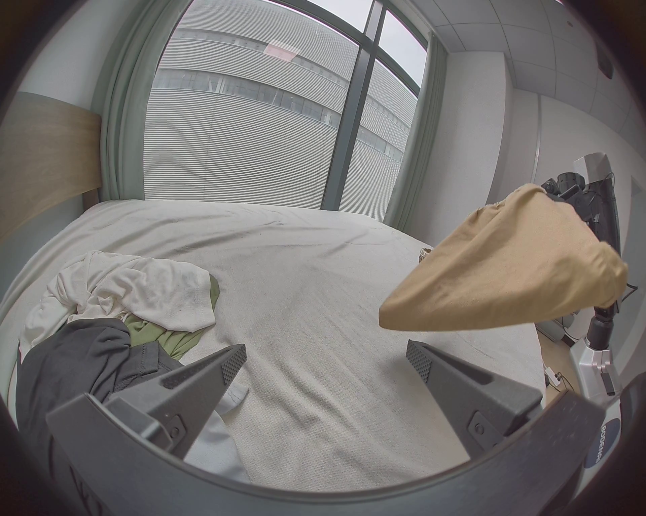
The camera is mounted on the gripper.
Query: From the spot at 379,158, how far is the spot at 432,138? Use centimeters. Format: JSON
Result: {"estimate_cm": 82.0}
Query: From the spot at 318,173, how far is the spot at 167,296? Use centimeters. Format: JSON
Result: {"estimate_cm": 135.0}
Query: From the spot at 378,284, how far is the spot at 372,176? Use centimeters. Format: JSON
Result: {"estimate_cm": 140.3}
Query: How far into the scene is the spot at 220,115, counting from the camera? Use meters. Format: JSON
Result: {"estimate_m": 0.755}
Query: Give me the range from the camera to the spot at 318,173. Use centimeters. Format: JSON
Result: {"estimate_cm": 131.4}
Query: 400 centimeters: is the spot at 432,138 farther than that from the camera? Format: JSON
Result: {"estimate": false}
